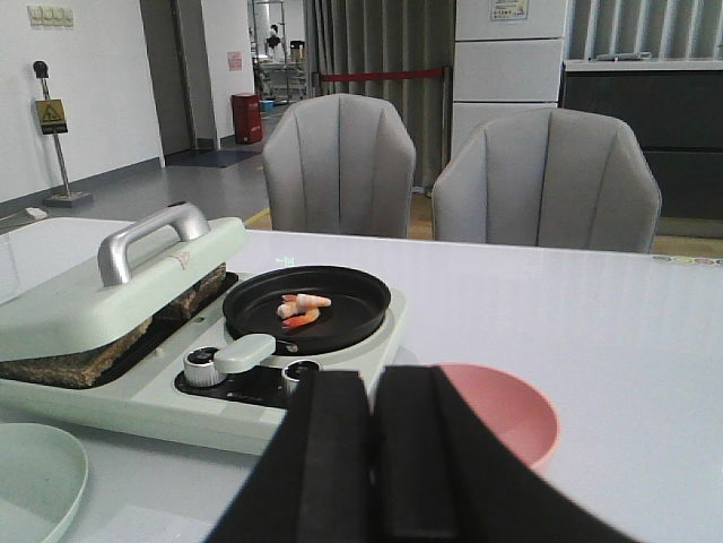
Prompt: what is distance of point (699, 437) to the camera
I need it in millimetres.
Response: 461mm

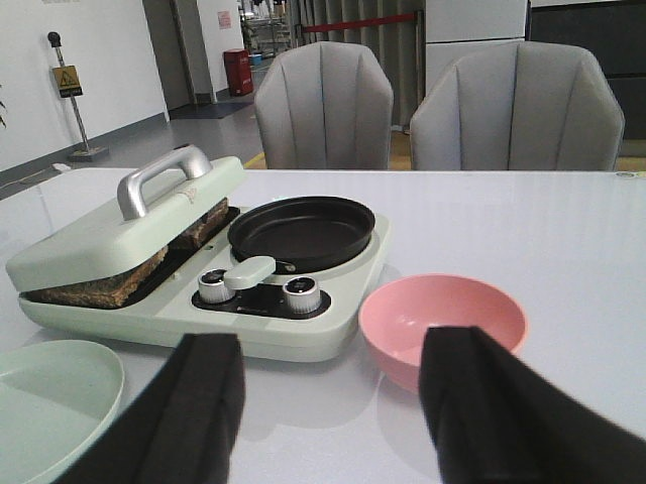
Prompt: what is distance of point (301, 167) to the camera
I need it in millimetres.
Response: 1898mm

